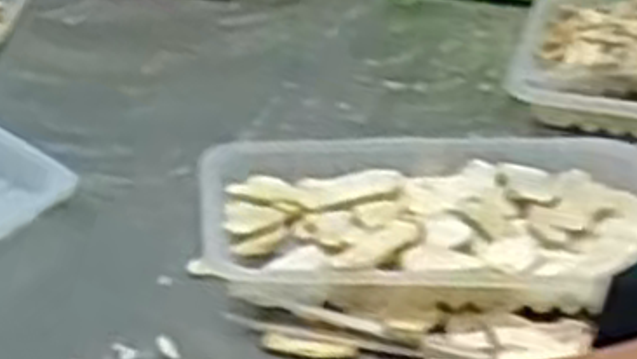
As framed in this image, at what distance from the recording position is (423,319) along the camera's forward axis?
57.2cm

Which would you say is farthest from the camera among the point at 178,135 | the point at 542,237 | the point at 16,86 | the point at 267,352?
the point at 16,86

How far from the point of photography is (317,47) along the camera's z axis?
91.3cm

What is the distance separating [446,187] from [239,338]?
0.541ft

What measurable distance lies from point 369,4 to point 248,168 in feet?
1.17

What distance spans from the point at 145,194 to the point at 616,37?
309mm

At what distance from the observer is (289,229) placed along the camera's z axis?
631mm

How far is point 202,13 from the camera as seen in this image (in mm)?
984

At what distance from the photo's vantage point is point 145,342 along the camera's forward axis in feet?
1.80

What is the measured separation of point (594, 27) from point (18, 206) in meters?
0.39

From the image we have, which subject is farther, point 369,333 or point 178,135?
point 178,135

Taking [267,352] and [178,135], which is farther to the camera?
[178,135]

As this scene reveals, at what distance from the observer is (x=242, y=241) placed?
2.006ft

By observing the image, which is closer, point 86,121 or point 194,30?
point 86,121

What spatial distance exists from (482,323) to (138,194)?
0.21 m

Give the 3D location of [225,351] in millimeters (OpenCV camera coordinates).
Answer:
(-40, 74, 548)

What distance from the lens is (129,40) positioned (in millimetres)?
925

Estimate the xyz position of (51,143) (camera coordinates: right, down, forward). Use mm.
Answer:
(-160, -21, 743)

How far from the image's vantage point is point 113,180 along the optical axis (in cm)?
69.7

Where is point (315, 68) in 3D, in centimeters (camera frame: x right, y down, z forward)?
(-0.2, -7.6, 87.3)

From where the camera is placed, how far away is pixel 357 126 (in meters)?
0.80

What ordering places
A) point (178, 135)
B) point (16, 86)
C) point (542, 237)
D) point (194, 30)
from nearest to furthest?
point (542, 237) < point (178, 135) < point (16, 86) < point (194, 30)

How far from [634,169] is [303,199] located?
0.18m
